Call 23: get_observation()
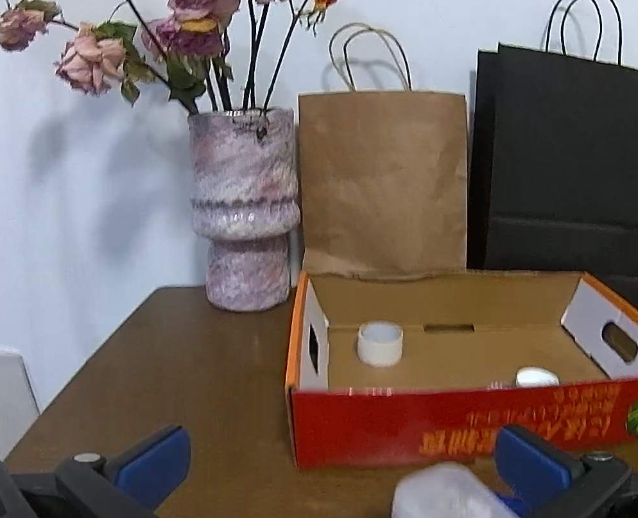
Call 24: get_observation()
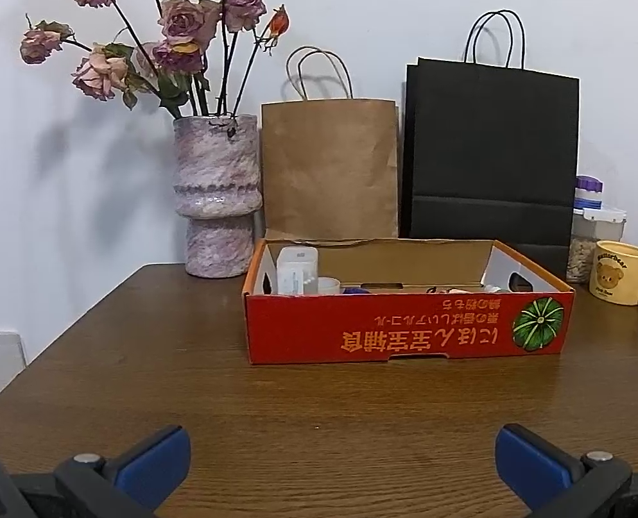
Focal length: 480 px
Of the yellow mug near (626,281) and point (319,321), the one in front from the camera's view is point (319,321).
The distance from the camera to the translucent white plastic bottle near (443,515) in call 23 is 7.0 inches.
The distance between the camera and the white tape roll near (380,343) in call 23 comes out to 17.5 inches.
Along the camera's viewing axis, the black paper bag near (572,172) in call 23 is 19.4 inches out.
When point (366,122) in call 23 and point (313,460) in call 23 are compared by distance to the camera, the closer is point (313,460) in call 23.
